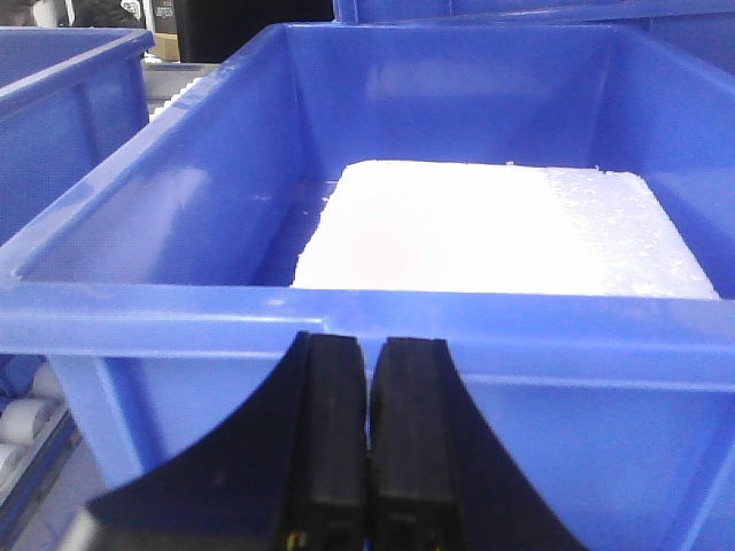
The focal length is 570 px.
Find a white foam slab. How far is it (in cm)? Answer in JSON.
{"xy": [494, 235], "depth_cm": 37.9}
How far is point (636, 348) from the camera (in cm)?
14.5
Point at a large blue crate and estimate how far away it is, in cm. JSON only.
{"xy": [378, 332], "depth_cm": 14.5}
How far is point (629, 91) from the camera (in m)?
0.500
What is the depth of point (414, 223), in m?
0.395
